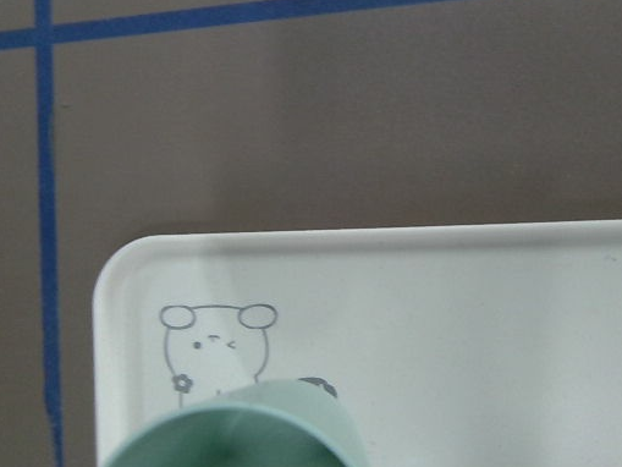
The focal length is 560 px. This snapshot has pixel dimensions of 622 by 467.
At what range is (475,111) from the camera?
10.19 inches

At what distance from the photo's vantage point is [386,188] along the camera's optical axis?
0.879 feet

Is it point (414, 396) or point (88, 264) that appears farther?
point (88, 264)

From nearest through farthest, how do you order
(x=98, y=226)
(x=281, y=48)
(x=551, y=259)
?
(x=551, y=259) → (x=281, y=48) → (x=98, y=226)

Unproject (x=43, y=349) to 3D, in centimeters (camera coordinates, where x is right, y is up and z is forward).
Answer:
(-14.2, -6.1, 30.6)

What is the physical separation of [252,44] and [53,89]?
11.0 cm

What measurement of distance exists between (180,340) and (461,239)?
0.148 metres

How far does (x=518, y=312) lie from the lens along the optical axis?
256 millimetres

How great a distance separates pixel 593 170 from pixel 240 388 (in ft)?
0.640

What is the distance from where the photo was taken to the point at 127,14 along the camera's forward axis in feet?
0.947

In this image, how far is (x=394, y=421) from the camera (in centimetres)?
27.0

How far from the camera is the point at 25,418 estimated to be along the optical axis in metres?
0.310

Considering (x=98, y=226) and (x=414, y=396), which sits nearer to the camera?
(x=414, y=396)

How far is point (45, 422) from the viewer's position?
30.7 cm

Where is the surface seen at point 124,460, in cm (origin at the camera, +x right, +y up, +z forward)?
(-6.3, -7.6, 19.4)

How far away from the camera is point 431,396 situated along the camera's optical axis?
0.266 m

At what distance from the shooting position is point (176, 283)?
0.286 meters

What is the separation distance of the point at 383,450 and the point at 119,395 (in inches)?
5.31

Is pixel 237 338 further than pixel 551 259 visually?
Yes

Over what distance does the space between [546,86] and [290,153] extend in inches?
4.85

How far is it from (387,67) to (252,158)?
0.259 ft

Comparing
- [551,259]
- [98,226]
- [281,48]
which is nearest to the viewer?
[551,259]

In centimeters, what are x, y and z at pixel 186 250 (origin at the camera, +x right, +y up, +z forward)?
(-6.2, -0.8, 28.2)
